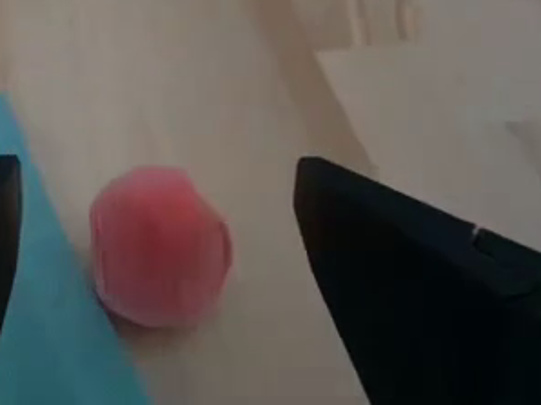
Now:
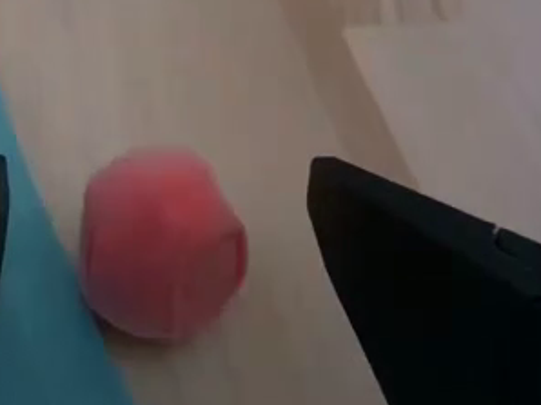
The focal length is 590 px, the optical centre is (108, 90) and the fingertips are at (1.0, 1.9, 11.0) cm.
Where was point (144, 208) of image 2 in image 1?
[144, 215]
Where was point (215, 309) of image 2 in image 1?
[209, 300]
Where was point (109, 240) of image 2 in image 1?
[116, 243]
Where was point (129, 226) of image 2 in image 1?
[132, 230]
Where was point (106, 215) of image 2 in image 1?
[112, 222]
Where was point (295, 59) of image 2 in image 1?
[273, 81]
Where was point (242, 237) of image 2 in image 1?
[227, 236]
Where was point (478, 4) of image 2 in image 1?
[438, 26]
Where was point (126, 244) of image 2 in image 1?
[130, 246]
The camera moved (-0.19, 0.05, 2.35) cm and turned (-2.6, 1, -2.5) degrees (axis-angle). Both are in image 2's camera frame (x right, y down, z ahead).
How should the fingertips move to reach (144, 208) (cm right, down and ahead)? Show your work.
Match in image 1: (144, 215)
Lens distortion: small
Without the rotation = (144, 215) rotated by (2.6, -1, 2.5) degrees = (129, 188)
Parallax in y = 188 - 208 = -20 px
Pixels from centre = 188 - 90 = 98 px
Depth = (focal length * move down - pixels from centre * move ahead) / parallax = (590 * 0.05 - 98 * 2.35) / (-20) = (29.5 - 230.3) / (-20) = -200.8 / (-20) = 10.0 cm
Right of the camera = (x - centre x) * depth / focal length = (144 - 108) * 10.0 / 590 = 0.6 cm
Down from the camera = (y - centre y) * depth / focal length = (208 - 90) * 10.0 / 590 = 2.0 cm
From the fingertips = (right, down, depth) - fingertips = (0.6, 2.0, 10.0) - (1.0, 1.9, 11.0) = (-0.4, 0.1, -1.0) cm
Is that point where the fingertips would close? yes
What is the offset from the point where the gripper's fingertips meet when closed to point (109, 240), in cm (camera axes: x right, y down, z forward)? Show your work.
Match in image 1: (116, 243)
Lens distortion: small
Without the rotation = (116, 243) rotated by (2.6, -1, 2.5) degrees = (100, 215)
Parallax in y = 215 - 240 = -25 px
Pixels from centre = 215 - 90 = 125 px
Depth = (focal length * move down - pixels from centre * move ahead) / parallax = (590 * 0.05 - 125 * 2.35) / (-25) = (29.5 - 293.75) / (-25) = -264.25 / (-25) = 10.6 cm
Right of the camera = (x - centre x) * depth / focal length = (109 - 108) * 10.6 / 590 = 0.0 cm
Down from the camera = (y - centre y) * depth / focal length = (240 - 90) * 10.6 / 590 = 2.7 cm
From the fingertips = (right, down, depth) - fingertips = (0.0, 2.7, 10.6) - (1.0, 1.9, 11.0) = (-1.0, 0.8, -0.4) cm
Is that point where the fingertips would close? yes
